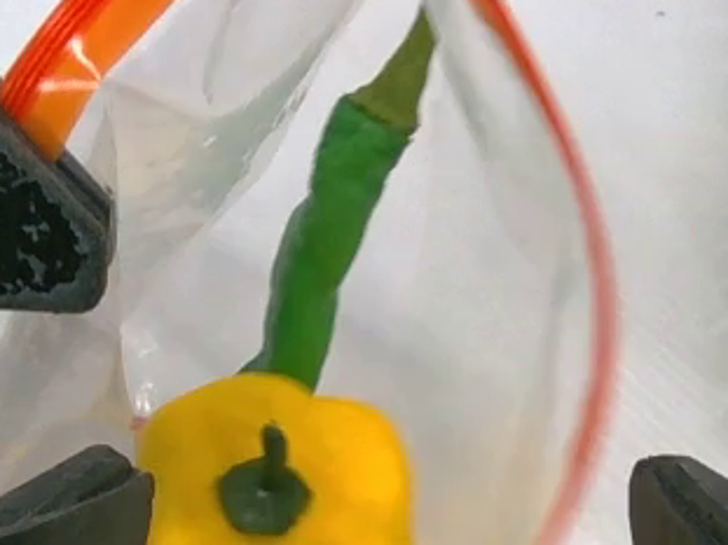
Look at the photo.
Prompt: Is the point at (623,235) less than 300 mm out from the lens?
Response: no

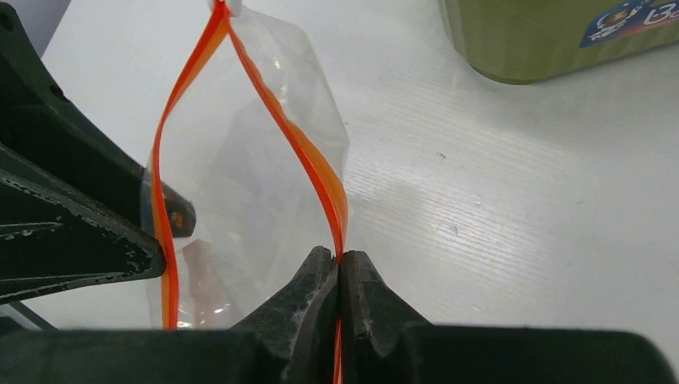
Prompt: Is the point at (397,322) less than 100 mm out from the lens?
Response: yes

